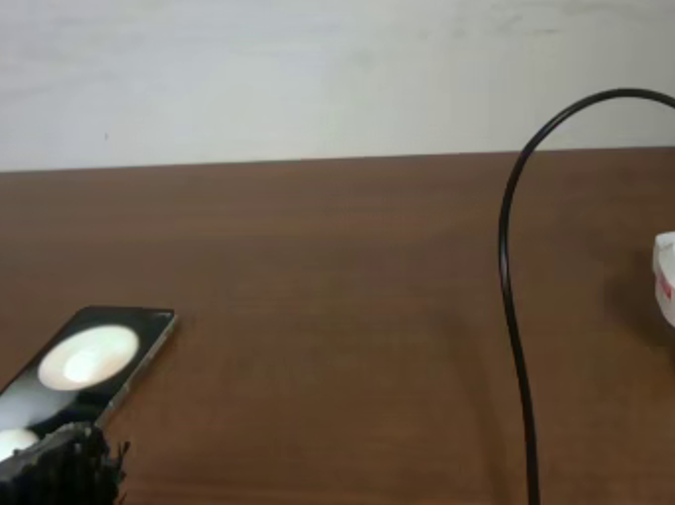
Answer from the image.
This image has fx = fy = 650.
the phone near [68, 387] distance from fingertips: 34.3 cm
